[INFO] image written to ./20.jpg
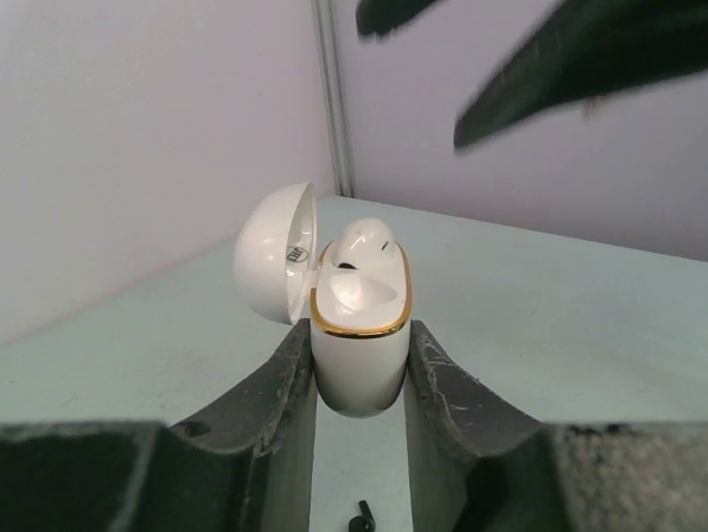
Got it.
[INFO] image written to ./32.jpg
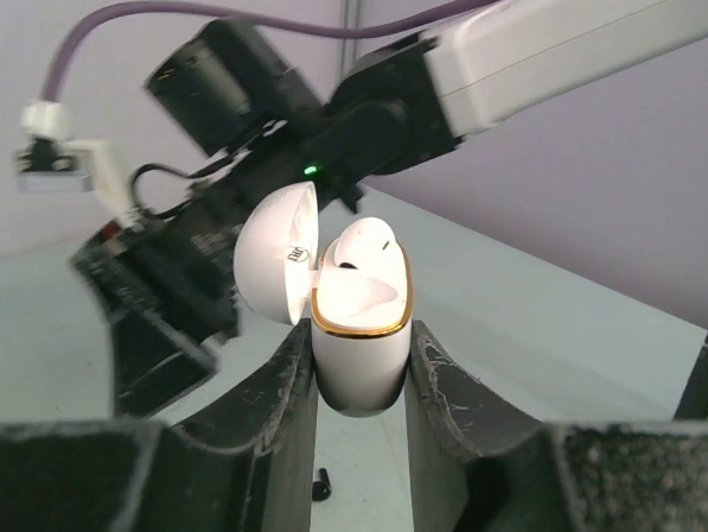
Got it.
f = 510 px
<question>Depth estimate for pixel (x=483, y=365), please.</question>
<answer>Roughly 54.8 centimeters from the viewpoint.</answer>
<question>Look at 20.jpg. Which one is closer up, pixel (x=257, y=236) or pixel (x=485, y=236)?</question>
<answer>Pixel (x=257, y=236) is the nearer one.</answer>
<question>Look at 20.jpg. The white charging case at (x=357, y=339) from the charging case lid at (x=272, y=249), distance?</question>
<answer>Approximately 2.5 centimeters.</answer>
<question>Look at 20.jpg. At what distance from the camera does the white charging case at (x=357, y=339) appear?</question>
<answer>I'd say 10.4 centimeters.</answer>
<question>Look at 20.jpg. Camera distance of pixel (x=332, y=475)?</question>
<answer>Close to 38.9 centimeters.</answer>
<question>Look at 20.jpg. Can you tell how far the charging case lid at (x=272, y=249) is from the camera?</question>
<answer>The charging case lid at (x=272, y=249) sits about 10.6 centimeters away.</answer>
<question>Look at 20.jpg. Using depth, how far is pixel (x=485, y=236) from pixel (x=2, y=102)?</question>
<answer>My estimate is 61.9 centimeters.</answer>
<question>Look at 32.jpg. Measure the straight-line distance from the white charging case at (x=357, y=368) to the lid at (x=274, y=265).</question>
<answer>Best guess: 2.8 centimeters.</answer>
